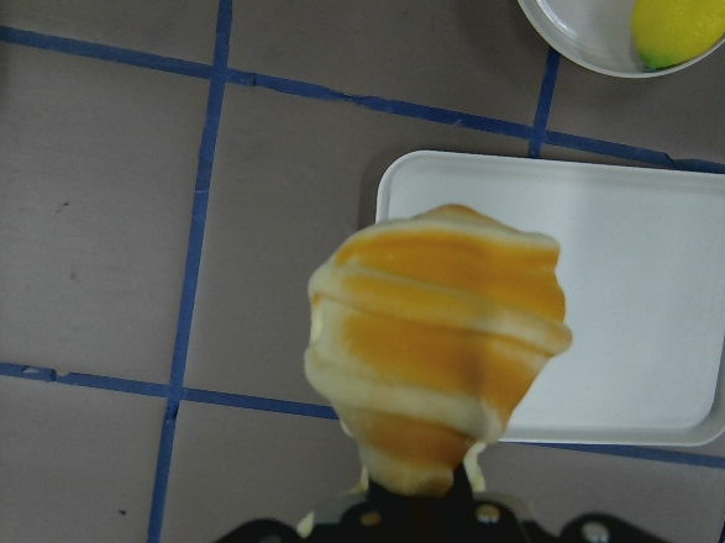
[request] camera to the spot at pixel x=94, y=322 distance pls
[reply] 43.0 cm
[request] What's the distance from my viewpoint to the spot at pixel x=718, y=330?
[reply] 46.3 cm
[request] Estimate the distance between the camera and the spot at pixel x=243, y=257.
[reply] 42.8 cm
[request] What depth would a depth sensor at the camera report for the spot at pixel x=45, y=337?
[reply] 42.9 cm
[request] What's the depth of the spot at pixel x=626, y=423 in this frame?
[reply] 47.2 cm
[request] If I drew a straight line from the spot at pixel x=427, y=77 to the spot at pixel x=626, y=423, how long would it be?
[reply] 32.5 cm
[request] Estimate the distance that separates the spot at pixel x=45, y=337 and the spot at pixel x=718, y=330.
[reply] 52.9 cm
